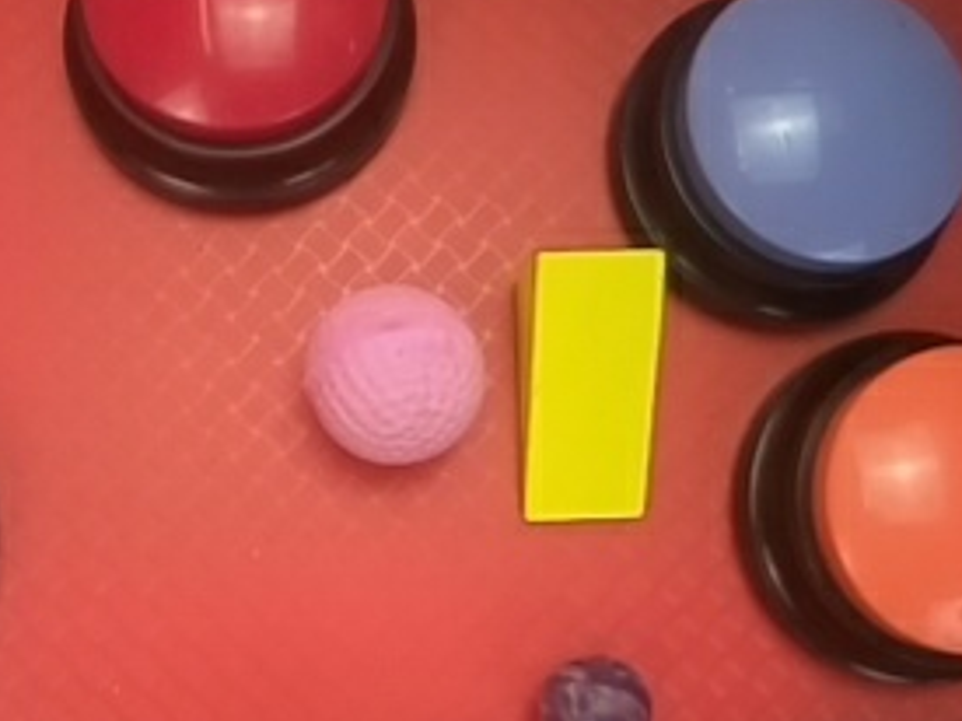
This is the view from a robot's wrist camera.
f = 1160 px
Were the purple marble and the dimpled pink ball placed side by side, the wider one would be the dimpled pink ball.
The translation of the red tray seen at x=131, y=715 that puts it where the dimpled pink ball seen at x=400, y=379 is, in camera coordinates, is 63mm to the right, 77mm up and 28mm back.
Since the yellow wedge won't move, the dimpled pink ball must go to the right in the image to meet it.
the on-screen vertical direction for getting the yellow wedge to the purple marble is down
Horizontal move in the image needed to bring the purple marble to the dimpled pink ball: left.
